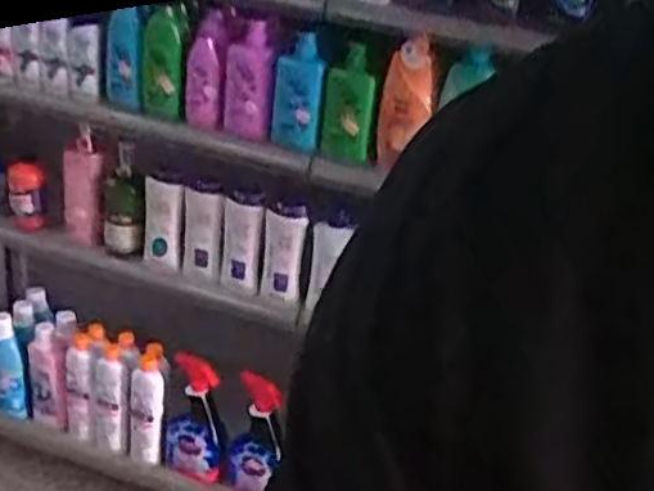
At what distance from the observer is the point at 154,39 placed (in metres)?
2.54

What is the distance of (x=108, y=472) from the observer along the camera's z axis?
1.89 m

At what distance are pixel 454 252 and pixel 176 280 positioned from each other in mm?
1700

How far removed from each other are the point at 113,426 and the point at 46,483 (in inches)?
9.39

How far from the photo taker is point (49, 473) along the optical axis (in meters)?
1.98

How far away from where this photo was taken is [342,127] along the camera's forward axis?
1657 millimetres

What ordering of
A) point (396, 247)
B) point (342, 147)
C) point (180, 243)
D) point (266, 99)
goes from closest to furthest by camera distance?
point (396, 247), point (342, 147), point (266, 99), point (180, 243)

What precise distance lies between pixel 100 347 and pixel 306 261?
0.50 meters

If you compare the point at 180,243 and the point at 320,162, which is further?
the point at 180,243

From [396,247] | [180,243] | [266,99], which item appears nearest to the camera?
[396,247]

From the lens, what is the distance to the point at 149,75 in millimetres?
2808

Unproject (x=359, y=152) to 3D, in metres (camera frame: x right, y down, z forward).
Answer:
(0.062, -0.181, 1.685)

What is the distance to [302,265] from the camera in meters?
1.85

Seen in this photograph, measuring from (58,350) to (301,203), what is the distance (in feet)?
2.19

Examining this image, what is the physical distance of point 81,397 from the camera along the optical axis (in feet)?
6.13

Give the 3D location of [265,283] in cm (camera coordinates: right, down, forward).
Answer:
(-12.7, 7.8, 180.4)

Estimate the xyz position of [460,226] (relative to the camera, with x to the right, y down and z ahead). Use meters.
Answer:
(0.047, -0.007, 0.304)

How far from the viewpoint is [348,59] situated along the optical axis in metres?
1.74

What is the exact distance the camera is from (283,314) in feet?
5.93

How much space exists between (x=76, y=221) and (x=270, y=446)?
911 mm

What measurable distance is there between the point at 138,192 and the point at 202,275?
267 mm

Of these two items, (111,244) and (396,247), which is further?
(111,244)
